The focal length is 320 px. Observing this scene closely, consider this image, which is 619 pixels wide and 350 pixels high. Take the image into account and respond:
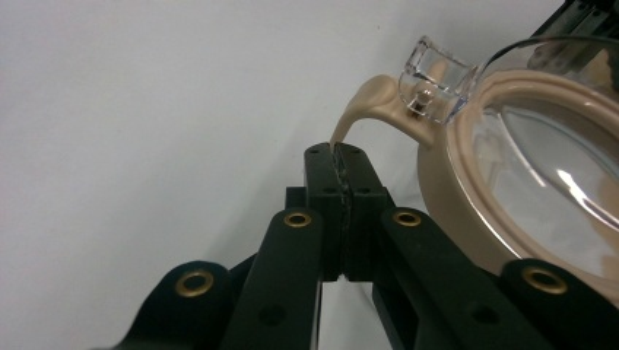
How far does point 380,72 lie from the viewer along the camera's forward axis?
24.2cm

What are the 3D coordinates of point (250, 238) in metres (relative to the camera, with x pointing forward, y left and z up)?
(0.159, 0.030, -0.032)

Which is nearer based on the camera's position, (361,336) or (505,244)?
(505,244)

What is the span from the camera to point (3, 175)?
0.155 meters

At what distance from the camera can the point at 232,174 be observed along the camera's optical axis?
17.6cm

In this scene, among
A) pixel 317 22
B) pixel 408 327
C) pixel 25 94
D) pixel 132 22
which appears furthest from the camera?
pixel 317 22

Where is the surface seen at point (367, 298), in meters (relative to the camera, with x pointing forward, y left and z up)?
(0.153, -0.028, -0.060)

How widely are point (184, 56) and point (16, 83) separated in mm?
96

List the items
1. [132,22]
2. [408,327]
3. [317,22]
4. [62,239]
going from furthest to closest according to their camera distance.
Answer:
[317,22] → [132,22] → [62,239] → [408,327]

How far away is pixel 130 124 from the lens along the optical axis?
0.182 metres

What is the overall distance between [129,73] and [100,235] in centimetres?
11.0

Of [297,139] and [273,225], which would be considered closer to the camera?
[273,225]

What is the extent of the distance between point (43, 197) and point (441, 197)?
0.178 meters

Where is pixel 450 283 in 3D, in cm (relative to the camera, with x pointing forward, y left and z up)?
(5.6, -2.5, -1.9)

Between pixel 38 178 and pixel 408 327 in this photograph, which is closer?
pixel 408 327

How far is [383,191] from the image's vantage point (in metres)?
0.085

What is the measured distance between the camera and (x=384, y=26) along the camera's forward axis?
275mm

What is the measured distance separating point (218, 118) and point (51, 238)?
0.102m

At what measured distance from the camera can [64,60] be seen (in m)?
0.199

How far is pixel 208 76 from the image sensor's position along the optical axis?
0.211m

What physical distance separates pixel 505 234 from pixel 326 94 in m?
0.162

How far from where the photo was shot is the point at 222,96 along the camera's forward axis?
20.4 cm
